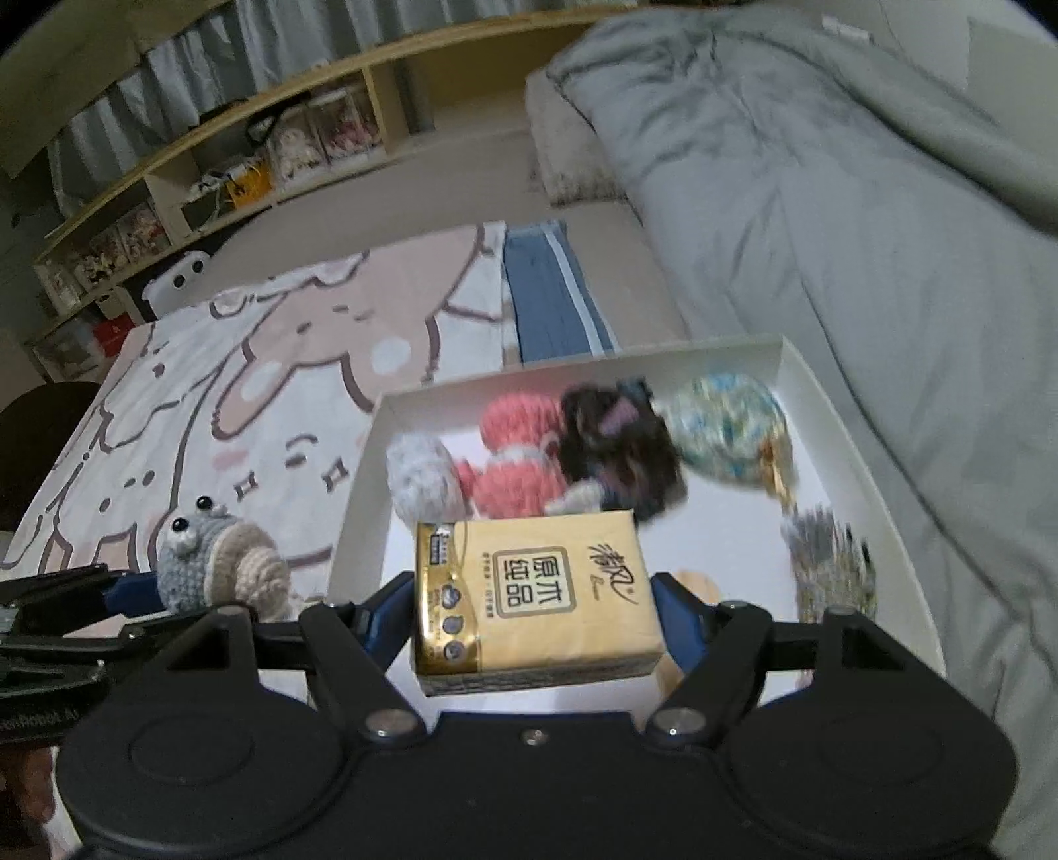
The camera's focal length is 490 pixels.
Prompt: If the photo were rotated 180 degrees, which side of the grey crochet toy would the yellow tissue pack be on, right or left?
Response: Left

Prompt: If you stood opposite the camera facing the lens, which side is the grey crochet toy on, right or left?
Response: Right

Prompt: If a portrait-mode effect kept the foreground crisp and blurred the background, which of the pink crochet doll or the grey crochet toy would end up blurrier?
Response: The pink crochet doll

